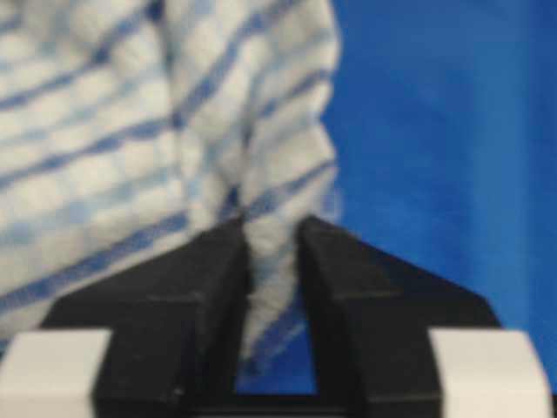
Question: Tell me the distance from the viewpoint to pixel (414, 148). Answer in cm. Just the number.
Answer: 16.6

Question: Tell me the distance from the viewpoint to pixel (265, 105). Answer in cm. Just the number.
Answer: 15.0

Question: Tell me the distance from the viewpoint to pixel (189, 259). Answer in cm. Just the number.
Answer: 11.3

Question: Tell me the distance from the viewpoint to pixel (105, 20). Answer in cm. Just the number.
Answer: 15.1

